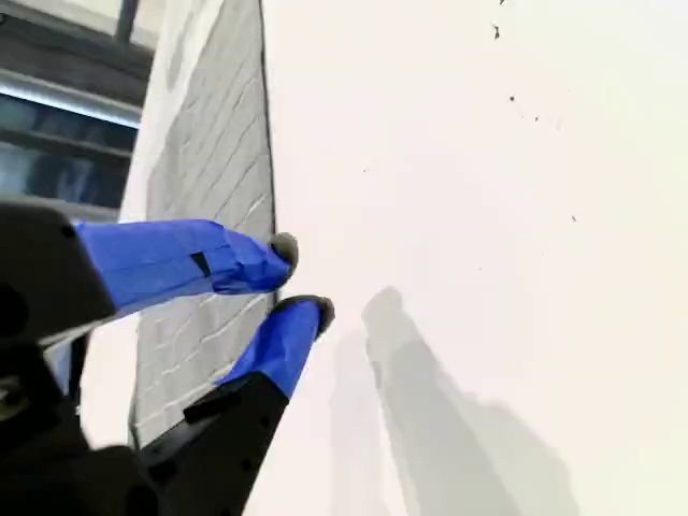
the spot at pixel (561,132) / the towel at (203,160) distance: 11.4 in
Distance (the spot at pixel (407,42), the spot at pixel (560,244)): 3.6 in
the spot at pixel (560,244) depth estimate: 4.1 in
spatial distance the spot at pixel (631,225) to the spot at pixel (597,99): 1.1 in
depth of the towel at (203,160): 13.9 in
farther from lens, the spot at pixel (561,132) or the spot at pixel (407,42): The spot at pixel (407,42)
distance camera to the spot at pixel (476,318): 4.8 in
